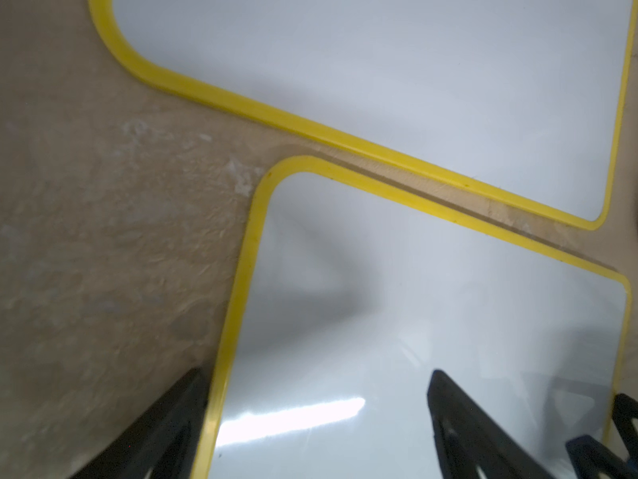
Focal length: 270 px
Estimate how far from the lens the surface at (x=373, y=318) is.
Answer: 11 centimetres or so.
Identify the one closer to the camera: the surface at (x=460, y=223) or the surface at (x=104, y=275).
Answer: That's the surface at (x=104, y=275).
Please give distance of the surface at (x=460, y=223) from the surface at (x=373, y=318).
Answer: Around 6 centimetres.
